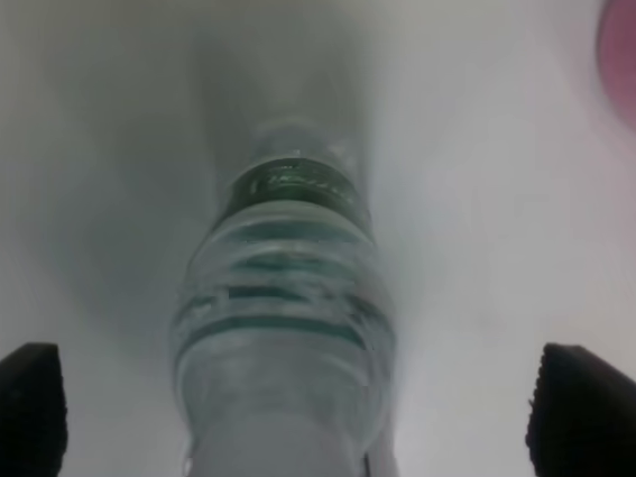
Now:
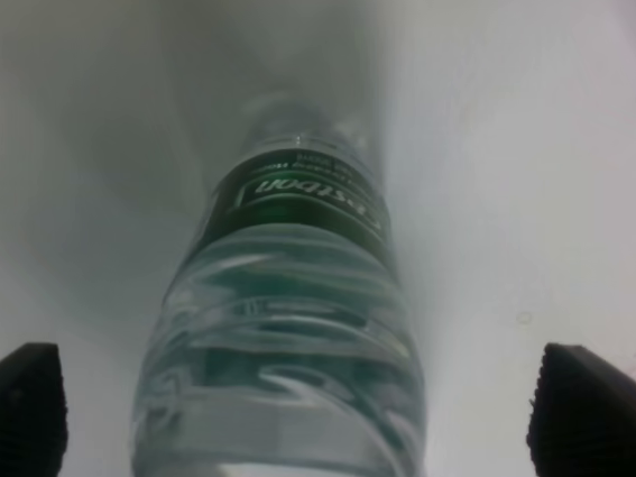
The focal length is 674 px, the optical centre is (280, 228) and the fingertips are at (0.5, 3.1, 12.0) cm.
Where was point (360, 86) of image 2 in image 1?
[350, 115]
